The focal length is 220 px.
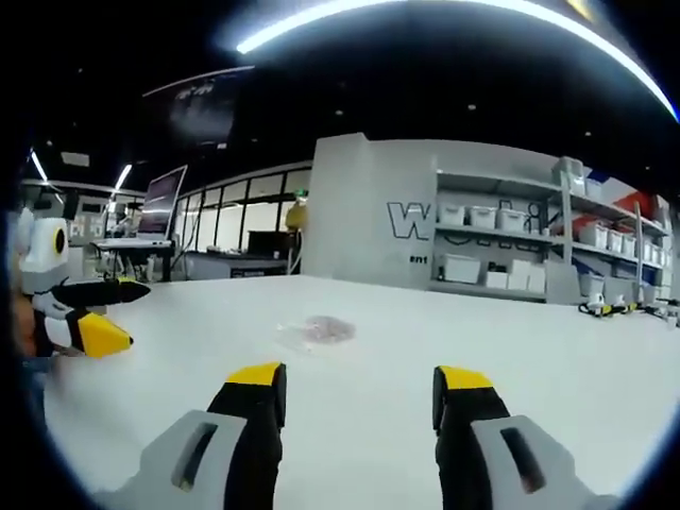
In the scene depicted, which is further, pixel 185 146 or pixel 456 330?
pixel 185 146

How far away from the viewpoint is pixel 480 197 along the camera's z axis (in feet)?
7.953

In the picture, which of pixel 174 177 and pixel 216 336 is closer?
pixel 216 336

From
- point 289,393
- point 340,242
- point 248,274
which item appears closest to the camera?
point 289,393

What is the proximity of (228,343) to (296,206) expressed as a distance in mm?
2711

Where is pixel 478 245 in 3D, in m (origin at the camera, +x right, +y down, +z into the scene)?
(1.550, -0.229, 2.461)

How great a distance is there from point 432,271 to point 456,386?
2545 millimetres

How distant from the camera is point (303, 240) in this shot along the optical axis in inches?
118.55

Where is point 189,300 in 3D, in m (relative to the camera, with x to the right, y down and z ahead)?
(-0.388, 0.085, 0.423)

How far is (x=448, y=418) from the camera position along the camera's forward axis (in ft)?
0.207

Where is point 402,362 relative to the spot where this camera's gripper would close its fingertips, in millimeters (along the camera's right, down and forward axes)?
(56, 80, 154)

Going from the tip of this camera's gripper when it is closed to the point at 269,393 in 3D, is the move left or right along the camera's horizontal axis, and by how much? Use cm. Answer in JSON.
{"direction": "left", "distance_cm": 4.4}

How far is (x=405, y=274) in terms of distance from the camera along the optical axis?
1393mm

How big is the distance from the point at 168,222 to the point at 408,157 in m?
2.909

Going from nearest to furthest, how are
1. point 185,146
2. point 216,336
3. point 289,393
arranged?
point 289,393 < point 216,336 < point 185,146

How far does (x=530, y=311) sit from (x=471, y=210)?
5.588 ft

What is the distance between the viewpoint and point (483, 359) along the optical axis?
286 millimetres

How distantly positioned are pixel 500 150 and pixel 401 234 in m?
1.958

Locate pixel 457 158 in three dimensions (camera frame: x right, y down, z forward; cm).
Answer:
(140.0, -142.2, 254.1)

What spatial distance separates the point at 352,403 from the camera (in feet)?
0.603

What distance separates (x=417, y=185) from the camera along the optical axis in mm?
2708

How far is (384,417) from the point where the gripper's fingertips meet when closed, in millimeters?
90

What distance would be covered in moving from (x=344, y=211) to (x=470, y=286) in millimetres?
1796

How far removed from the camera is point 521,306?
2.505ft

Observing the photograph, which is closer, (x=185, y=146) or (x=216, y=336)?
(x=216, y=336)

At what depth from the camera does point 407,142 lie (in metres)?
2.733

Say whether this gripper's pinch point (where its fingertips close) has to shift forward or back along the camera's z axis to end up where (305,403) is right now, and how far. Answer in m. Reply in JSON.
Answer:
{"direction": "forward", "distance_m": 0.047}
